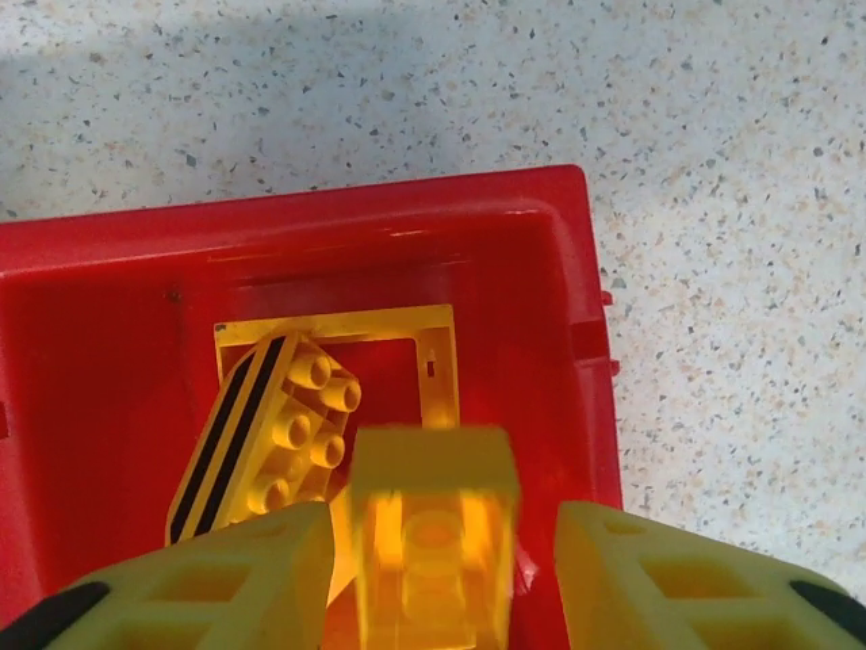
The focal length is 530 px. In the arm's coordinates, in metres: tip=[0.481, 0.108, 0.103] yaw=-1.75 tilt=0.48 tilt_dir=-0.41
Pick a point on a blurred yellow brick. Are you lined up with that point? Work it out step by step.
Blurred yellow brick: pixel (430, 542)
Going straight down, the gripper lands at: (442, 526)
Gap right in the image ≈ -0.001 m
Gap up in the image ≈ -0.003 m
Image right, in the arm's axes = (cos(yaw), sin(yaw)) = (cos(-1.75), sin(-1.75)) = (-0.178, -0.984)
Image up, in the arm's axes = (-sin(yaw), cos(yaw)) = (0.984, -0.178)
Move = gap right × image right + gap up × image up = -0.001 × (-0.178, -0.984) + (-0.003) × (0.984, -0.178) = (-0.003, 0.002) m
Goal = tip + move = (0.481, 0.108) + (-0.003, 0.002) = (0.478, 0.110) m
Distance to move = √((-0.003)² + 0.002²) = 0.004 m
Lined up (within 0.02 m)? 0.004 < 0.02, so yes
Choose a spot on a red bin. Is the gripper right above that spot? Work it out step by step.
Red bin: pixel (108, 339)
Going straight down, the gripper lands at: (442, 526)
Gap right in the image ≈ -0.073 m
Gap up in the image ≈ 0.033 m
Image right, in the arm's axes = (cos(yaw), sin(yaw)) = (cos(-1.75), sin(-1.75)) = (-0.178, -0.984)
Image up, in the arm's axes = (-sin(yaw), cos(yaw)) = (0.984, -0.178)
Move = gap right × image right + gap up × image up = -0.073 × (-0.178, -0.984) + 0.033 × (0.984, -0.178) = (0.045, 0.066) m
Goal = tip + move = (0.481, 0.108) + (0.045, 0.066) = (0.526, 0.174) m
Distance to move = √(0.045² + 0.066²) = 0.080 m
Lined up (within 0.02 m)? 0.080 ≥ 0.02, so no
